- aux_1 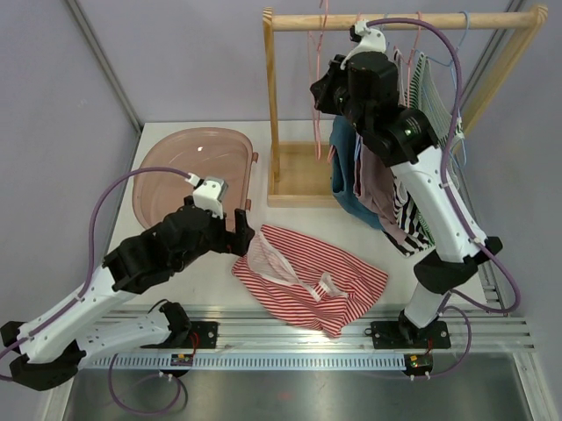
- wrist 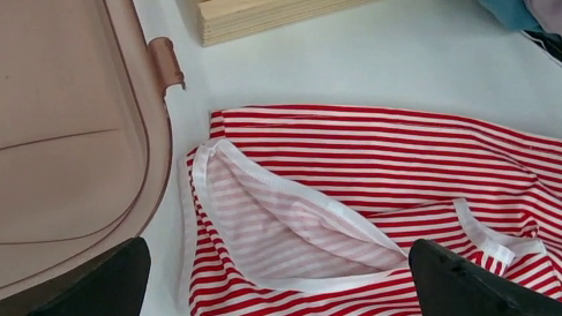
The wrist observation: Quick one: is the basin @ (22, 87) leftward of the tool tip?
yes
